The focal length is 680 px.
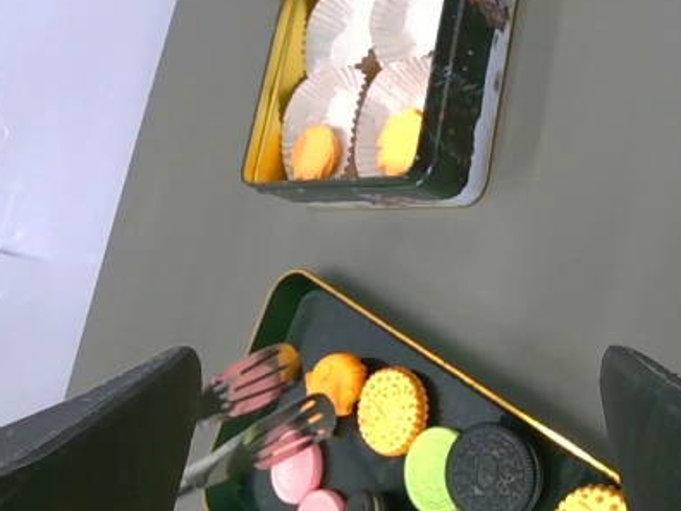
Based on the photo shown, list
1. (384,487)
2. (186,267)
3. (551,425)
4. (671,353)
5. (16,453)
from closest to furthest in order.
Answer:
1. (16,453)
2. (671,353)
3. (551,425)
4. (384,487)
5. (186,267)

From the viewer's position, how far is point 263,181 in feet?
1.482

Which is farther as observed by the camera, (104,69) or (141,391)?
(104,69)

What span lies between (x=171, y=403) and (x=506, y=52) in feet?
1.016

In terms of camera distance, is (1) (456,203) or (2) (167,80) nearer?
(1) (456,203)

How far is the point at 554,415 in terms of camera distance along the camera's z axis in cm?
31.0

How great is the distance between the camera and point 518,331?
33.6 cm

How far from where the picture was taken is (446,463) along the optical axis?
0.324 m

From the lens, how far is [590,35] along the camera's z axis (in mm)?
339

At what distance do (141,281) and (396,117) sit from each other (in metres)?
0.384

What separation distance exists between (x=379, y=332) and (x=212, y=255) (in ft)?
0.766

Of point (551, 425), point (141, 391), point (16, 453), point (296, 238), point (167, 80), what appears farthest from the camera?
point (167, 80)

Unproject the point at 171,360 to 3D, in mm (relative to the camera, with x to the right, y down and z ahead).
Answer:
(-33, 21, 136)

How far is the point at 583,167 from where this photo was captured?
32.6 centimetres

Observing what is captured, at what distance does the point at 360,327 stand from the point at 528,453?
0.152 meters

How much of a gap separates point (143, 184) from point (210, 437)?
1.068ft

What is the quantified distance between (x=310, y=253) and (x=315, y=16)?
0.169 meters

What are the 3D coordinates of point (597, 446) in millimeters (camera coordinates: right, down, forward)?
(115, 86, 289)

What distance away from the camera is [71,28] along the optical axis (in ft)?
2.584

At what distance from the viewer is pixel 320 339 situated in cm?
45.1

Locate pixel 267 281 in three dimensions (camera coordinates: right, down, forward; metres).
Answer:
(-0.054, 0.020, 0.521)

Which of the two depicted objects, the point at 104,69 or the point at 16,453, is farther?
the point at 104,69

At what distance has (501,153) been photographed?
370 millimetres
